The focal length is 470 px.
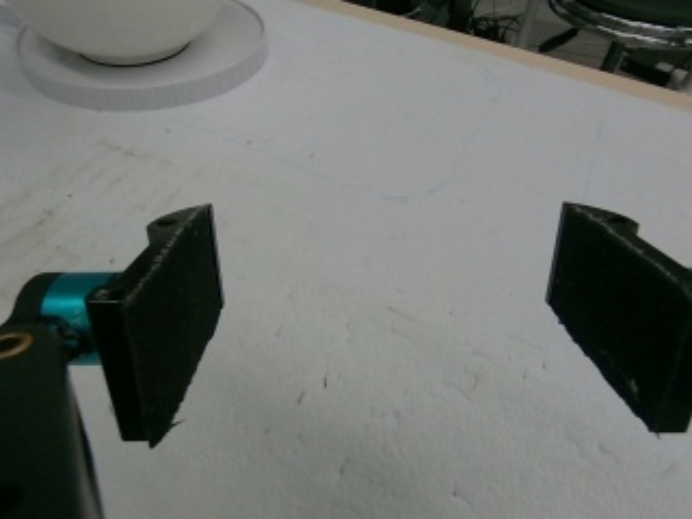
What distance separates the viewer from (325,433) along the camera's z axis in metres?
0.162

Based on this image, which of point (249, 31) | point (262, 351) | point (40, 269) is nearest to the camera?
point (262, 351)

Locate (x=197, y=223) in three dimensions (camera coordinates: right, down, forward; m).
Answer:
(-0.031, -0.007, 0.099)

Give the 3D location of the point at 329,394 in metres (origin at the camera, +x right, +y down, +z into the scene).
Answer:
(-0.006, 0.049, 0.171)

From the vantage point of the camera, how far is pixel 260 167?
25.7 centimetres

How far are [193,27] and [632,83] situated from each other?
0.317 m

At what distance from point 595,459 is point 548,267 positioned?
88 mm

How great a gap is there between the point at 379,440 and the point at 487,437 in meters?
0.038

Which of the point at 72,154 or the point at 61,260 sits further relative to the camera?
the point at 72,154

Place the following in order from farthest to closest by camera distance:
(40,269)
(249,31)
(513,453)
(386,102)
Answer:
(249,31)
(386,102)
(40,269)
(513,453)

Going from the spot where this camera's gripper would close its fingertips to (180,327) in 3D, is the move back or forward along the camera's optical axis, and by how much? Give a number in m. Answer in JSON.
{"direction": "back", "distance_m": 0.024}

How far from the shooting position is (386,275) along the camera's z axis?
211 mm

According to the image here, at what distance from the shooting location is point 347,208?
0.239 m

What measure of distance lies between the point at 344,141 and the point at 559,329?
15.7cm

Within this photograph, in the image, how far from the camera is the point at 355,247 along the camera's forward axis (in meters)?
0.221

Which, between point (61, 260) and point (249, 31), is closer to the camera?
point (61, 260)

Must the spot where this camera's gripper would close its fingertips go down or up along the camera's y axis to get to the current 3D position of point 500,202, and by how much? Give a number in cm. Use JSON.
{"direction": "up", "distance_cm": 3.7}

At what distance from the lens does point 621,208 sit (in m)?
0.251

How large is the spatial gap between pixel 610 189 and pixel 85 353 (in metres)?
0.271

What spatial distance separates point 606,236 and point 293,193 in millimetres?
175

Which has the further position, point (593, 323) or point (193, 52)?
point (193, 52)

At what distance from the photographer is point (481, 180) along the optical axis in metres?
0.260

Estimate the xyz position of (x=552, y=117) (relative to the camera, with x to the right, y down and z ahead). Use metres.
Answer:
(0.137, -0.094, 0.309)

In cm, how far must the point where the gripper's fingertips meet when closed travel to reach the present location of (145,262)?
5.4

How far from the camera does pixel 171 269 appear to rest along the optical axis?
0.283 feet

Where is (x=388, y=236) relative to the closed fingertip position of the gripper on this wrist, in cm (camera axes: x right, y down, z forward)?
(1.1, -1.7, 11.5)

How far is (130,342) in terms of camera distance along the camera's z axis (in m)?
0.071
